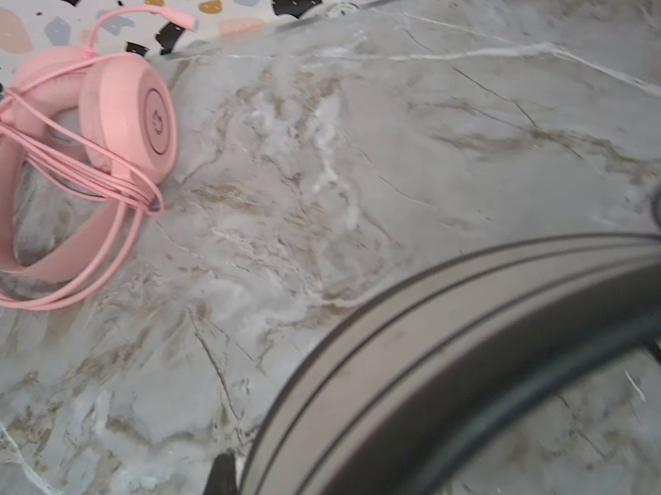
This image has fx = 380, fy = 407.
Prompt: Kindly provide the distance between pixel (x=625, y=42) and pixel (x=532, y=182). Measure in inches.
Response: about 6.8 in

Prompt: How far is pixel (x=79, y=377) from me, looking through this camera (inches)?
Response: about 10.4 in

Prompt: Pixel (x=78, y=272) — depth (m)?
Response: about 0.267 m

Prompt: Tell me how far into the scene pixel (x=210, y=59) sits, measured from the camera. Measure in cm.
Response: about 41.4 cm

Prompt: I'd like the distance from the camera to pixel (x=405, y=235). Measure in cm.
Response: about 32.6 cm

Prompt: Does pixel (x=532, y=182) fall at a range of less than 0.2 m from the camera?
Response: no

